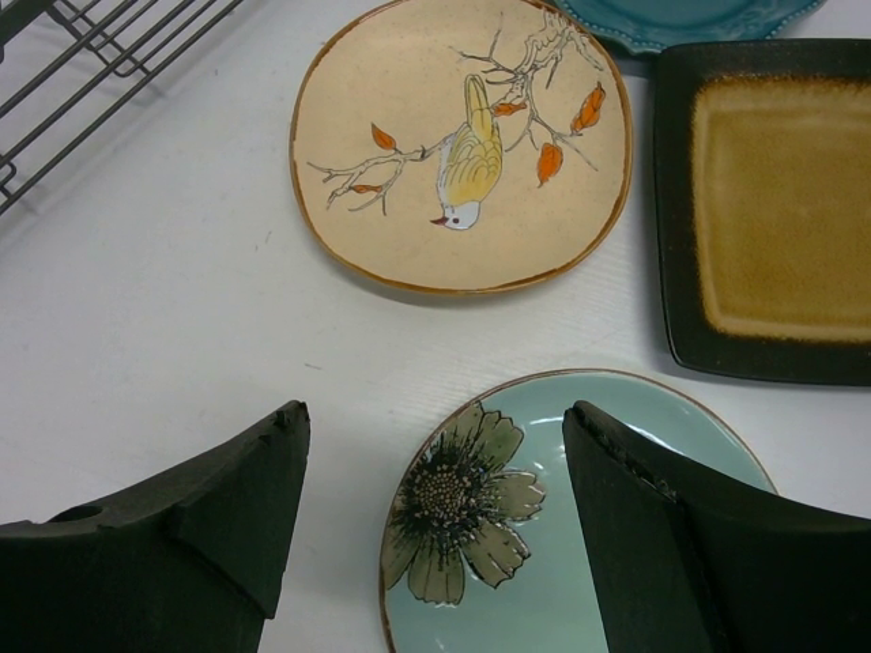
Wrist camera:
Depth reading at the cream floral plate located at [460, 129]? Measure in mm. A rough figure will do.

331

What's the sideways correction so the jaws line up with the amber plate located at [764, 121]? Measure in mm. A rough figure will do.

right by 192

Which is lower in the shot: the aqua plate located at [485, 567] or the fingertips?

the aqua plate located at [485, 567]

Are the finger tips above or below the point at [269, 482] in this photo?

above

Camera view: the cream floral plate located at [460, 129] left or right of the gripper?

right

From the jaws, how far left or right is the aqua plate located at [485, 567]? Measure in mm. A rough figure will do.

right by 24

